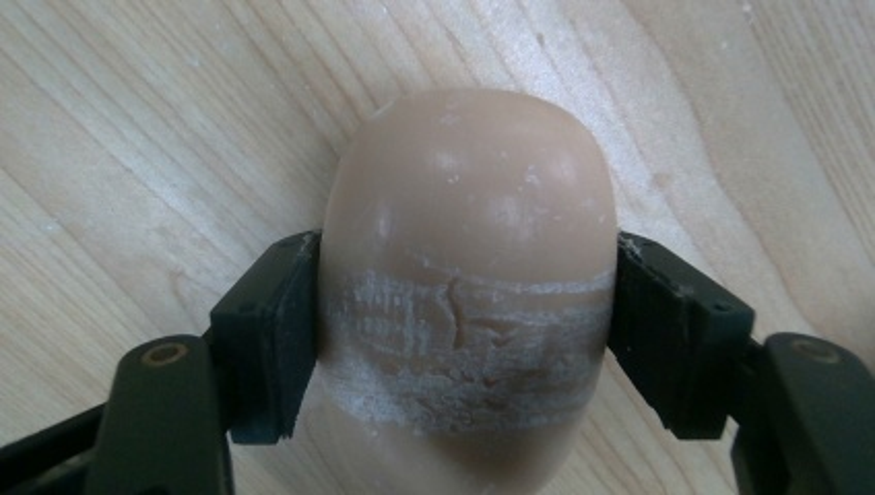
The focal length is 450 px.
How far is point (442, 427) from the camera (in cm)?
7.5
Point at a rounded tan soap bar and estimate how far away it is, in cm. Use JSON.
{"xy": [469, 260], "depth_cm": 6.7}
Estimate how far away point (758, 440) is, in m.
0.06
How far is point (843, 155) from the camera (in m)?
0.09
